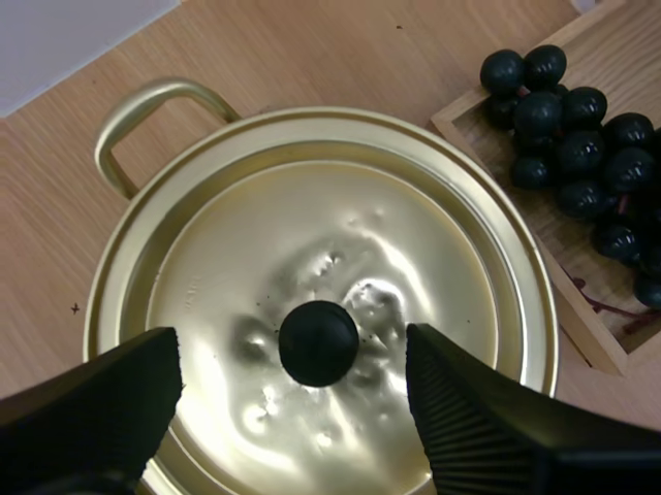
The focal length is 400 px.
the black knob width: 25 millimeters
